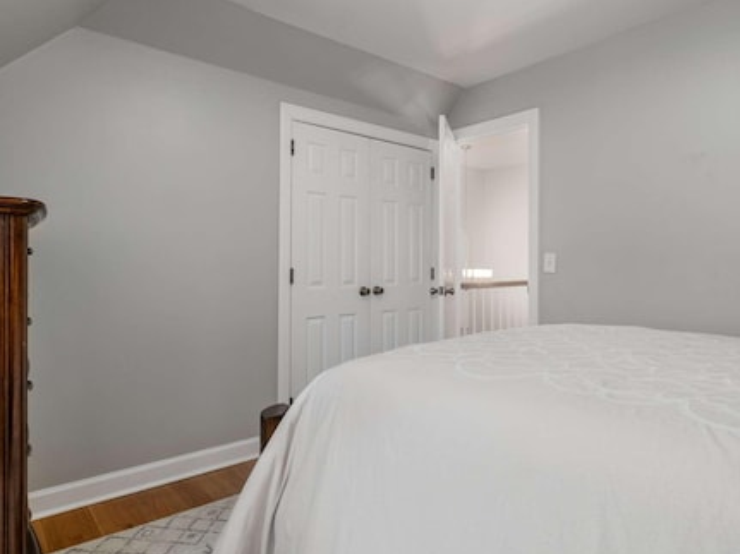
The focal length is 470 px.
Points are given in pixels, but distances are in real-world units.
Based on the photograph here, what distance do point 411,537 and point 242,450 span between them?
81.8 inches

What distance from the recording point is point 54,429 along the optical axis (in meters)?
2.31

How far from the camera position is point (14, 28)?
1867 millimetres

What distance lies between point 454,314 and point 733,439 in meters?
2.84

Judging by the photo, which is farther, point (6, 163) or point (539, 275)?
point (539, 275)

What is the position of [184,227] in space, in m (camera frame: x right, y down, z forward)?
(-0.96, -0.27, 2.61)

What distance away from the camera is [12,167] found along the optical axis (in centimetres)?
218

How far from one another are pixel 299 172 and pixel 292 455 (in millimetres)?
1969

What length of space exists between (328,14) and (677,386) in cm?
241

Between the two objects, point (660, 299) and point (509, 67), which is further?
point (509, 67)

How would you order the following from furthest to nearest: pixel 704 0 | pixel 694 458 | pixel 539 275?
pixel 539 275
pixel 704 0
pixel 694 458

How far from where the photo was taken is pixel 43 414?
2.29 metres

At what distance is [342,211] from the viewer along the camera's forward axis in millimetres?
3146

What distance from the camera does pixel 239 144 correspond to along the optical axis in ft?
9.00

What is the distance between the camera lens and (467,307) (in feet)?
14.6

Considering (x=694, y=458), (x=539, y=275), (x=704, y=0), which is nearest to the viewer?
(x=694, y=458)

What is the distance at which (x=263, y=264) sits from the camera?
286 centimetres

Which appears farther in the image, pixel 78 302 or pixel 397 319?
pixel 397 319

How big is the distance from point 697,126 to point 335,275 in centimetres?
226

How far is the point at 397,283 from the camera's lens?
342cm

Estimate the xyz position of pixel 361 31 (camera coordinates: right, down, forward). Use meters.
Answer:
(-0.04, -1.41, 2.66)

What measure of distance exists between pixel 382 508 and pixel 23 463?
0.95m

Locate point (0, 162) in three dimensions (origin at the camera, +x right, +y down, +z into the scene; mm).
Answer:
(-1535, -493, 2164)
